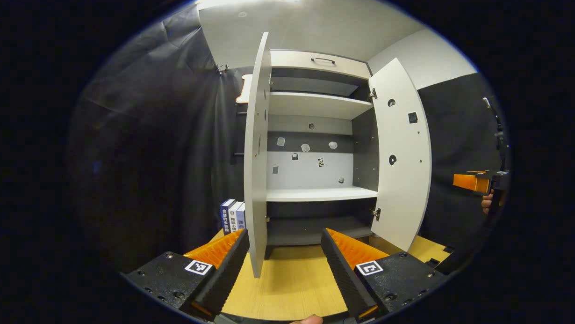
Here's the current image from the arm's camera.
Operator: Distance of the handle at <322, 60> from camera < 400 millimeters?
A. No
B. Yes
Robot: A. No
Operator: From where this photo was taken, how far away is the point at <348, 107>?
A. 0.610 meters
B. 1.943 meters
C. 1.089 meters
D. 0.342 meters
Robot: A. 0.610 meters
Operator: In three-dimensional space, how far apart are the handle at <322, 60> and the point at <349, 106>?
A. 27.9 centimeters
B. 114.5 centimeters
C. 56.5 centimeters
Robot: A. 27.9 centimeters
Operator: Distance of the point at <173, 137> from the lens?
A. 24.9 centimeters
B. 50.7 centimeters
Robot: B. 50.7 centimeters
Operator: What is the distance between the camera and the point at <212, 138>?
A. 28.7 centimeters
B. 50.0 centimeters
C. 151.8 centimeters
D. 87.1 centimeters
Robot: D. 87.1 centimeters
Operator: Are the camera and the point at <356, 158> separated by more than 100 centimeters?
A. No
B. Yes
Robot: A. No
